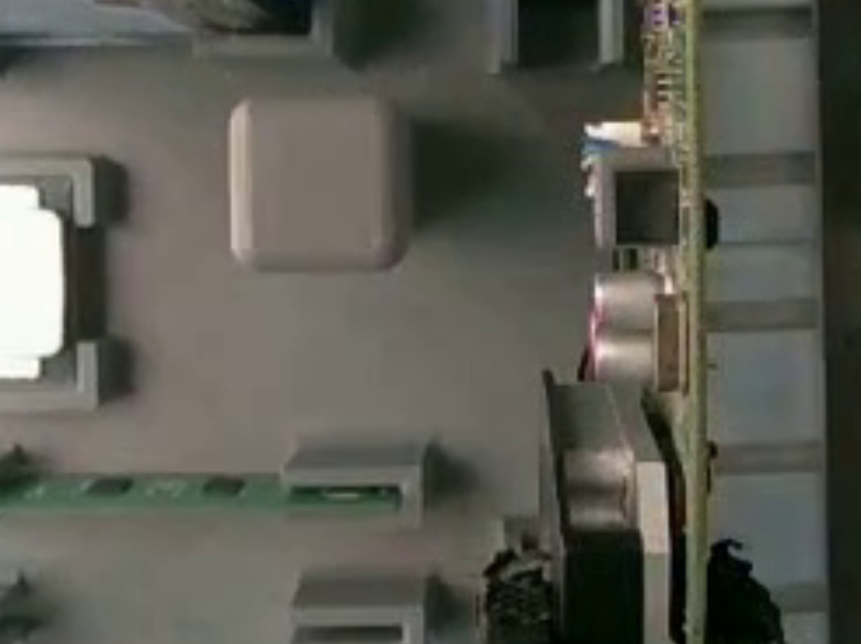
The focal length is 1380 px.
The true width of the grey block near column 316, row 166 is 3.0 centimeters.
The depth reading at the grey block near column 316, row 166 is 22.9 centimeters.
